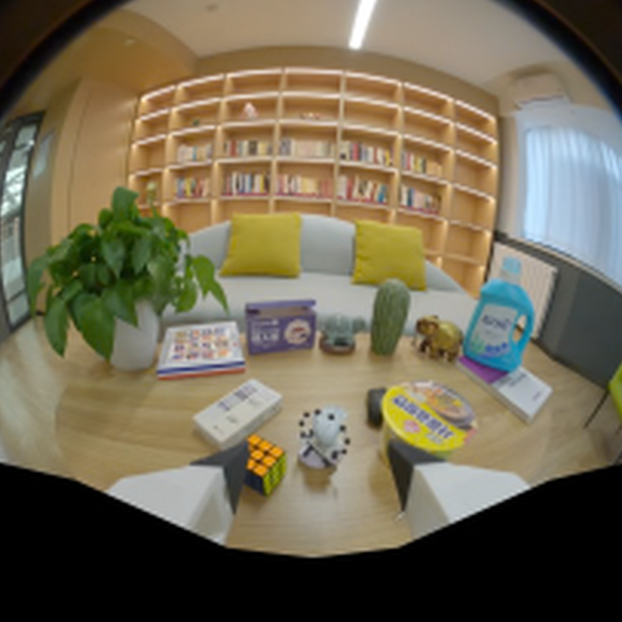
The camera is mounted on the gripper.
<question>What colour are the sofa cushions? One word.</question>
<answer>Yellow</answer>
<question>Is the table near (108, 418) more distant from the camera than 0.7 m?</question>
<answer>No.</answer>
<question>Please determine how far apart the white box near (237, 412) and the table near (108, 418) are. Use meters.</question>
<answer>0.259 m.</answer>
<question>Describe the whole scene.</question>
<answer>A wooden table holds assorted items, including a leafy potted plant, a puzzle cube, boxes, a cactus-shaped object and a bottle of blue liquid. Behind it is a pale sofa with two cushions, in front of a large lit bookshelf. Two gripper fingers reach in from the bottom of the view.</answer>
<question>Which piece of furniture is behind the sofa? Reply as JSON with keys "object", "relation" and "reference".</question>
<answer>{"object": "bookshelf", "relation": "behind", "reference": "sofa"}</answer>
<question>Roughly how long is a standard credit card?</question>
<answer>About 8.6 cm</answer>
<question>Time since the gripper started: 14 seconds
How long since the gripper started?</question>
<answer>14 seconds</answer>
